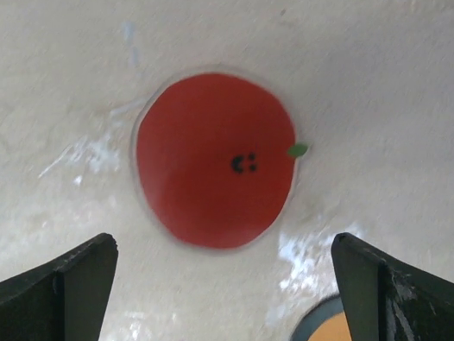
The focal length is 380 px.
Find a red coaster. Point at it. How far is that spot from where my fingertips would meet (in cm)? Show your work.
Where the fingertips would meet: pixel (223, 239), depth ≈ 15.0 cm
Red coaster: pixel (217, 129), depth ≈ 17.7 cm
Forward = object depth − fingertip depth = 17.7 − 15.0 = 2.7 cm
Right of the fingertips ≈ -0.4 cm
Down from the fingertips ≈ -4.9 cm
Straight-line distance = √(forward² + right² + down²) = √(2.7² + (-0.4)² + (-4.9)²) = 5.6 cm
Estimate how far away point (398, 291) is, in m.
0.093
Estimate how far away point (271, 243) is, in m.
0.191
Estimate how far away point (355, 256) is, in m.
0.125
